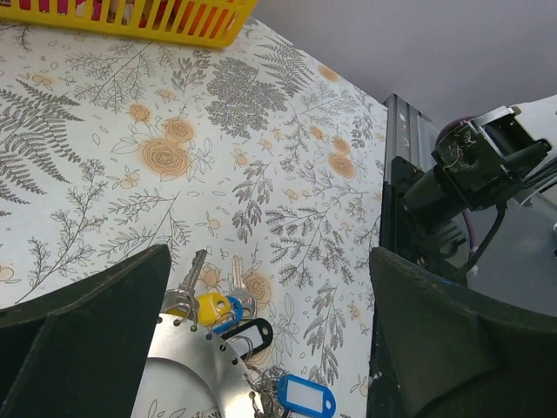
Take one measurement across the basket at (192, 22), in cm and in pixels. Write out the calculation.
True span ≈ 22.1 cm
Edges: (31, 23), (244, 23)
Span in pixels = 244 − 31 = 213 px
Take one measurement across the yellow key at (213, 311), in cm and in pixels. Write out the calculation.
True span ≈ 2.2 cm
Edges: (212, 292), (215, 323)
Span in pixels = √((215 − 212)² + (323 − 292)²) = 31 px
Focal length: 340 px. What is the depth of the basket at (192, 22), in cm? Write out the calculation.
Depth = focal length × true span ÷ span in pixels = 340 × 22.1 ÷ 213 = 35.3 cm
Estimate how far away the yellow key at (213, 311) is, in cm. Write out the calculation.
Depth = focal length × true span ÷ span in pixels = 340 × 2.2 ÷ 31 = 24.1 cm
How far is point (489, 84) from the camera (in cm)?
57.9
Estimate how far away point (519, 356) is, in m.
0.060
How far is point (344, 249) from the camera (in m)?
0.344
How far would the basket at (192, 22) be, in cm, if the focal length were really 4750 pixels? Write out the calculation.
Depth = focal length × true span ÷ span in pixels = 4750 × 22.1 ÷ 213 = 492.8 cm
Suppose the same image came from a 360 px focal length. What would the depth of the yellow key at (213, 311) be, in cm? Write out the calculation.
Depth = focal length × true span ÷ span in pixels = 360 × 2.2 ÷ 31 = 25.5 cm
